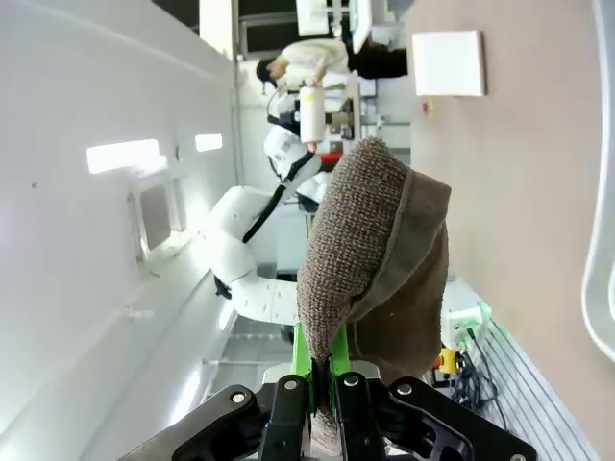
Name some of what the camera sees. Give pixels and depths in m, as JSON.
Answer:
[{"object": "cloth", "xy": [375, 250], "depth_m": 0.123}]

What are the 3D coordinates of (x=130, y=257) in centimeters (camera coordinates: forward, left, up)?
(244.0, 134.8, -15.5)

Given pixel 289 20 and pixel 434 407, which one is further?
pixel 289 20

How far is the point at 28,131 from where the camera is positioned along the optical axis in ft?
4.522

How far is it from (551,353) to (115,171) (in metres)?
2.646

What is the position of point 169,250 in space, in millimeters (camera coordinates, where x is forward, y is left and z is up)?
(3101, 1283, -118)

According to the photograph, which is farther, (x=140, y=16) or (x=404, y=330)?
(x=140, y=16)

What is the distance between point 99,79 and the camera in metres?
1.979

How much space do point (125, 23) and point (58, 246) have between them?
184.1 centimetres

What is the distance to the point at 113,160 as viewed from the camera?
2.236m

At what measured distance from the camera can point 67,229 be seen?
1745 millimetres

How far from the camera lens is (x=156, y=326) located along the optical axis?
8.964ft

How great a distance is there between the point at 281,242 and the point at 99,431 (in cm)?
397.8

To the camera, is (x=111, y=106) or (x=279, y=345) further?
(x=279, y=345)

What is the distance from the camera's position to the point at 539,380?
0.534m

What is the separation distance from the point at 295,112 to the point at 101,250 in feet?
6.127

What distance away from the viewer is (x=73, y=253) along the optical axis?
5.860ft

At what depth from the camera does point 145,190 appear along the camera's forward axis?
8.861 ft
